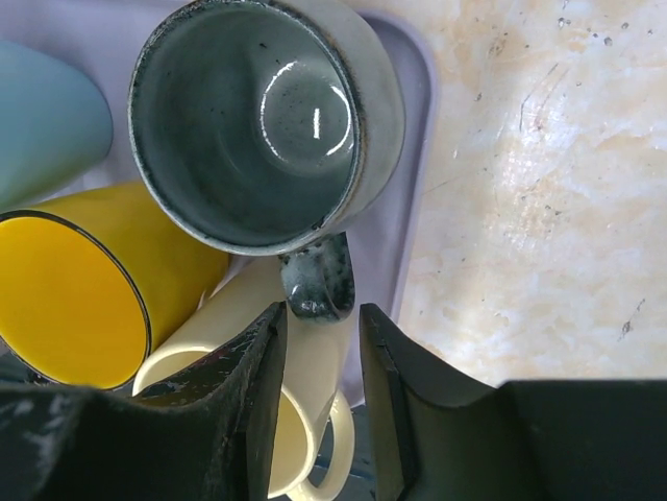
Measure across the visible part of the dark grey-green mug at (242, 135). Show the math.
Physical size ≈ 8.8 cm
Edges: (129, 101), (387, 180)
Size in the image = √((387 - 129)² + (180 - 101)²) = 270 px
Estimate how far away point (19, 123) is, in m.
0.167
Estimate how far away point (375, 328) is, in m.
0.113
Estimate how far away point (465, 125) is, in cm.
19.4
